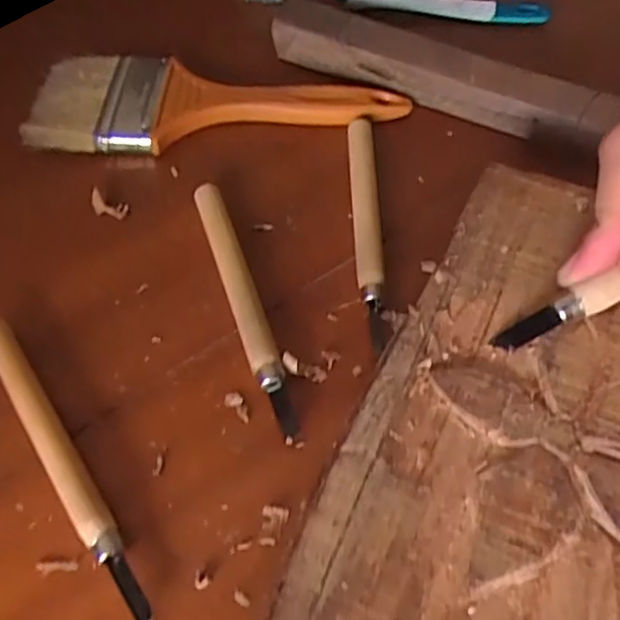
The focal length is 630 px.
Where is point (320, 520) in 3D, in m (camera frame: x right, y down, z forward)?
(0.003, 0.057, 0.170)

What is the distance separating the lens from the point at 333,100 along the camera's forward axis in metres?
0.319

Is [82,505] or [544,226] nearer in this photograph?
[82,505]

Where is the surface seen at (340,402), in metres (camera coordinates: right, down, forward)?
(0.012, 0.035, 0.233)

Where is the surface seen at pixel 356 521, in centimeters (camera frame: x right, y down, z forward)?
(1.2, 5.7, 17.0)

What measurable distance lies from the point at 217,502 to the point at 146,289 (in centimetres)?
9.9

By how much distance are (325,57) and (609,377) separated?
9.07 inches

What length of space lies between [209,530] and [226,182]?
0.532 feet

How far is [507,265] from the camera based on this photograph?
21.7cm

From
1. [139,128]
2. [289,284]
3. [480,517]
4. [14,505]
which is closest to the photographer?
[480,517]

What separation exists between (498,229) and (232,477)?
5.11 inches

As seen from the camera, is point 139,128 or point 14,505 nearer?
point 14,505

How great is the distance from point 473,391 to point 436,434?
1.8 centimetres

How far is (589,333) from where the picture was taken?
20.1cm

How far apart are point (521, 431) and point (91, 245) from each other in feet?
0.650

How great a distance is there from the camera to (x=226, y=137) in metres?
0.321

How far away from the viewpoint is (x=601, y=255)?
0.628ft

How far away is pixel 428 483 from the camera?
6.89 inches

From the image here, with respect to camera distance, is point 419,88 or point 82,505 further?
point 419,88

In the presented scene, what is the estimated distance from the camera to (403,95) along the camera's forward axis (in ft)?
1.062

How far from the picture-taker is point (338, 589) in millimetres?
160

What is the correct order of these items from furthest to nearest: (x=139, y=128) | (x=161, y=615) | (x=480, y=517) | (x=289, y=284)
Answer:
(x=139, y=128) > (x=289, y=284) > (x=161, y=615) > (x=480, y=517)

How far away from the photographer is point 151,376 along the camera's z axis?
0.243 m
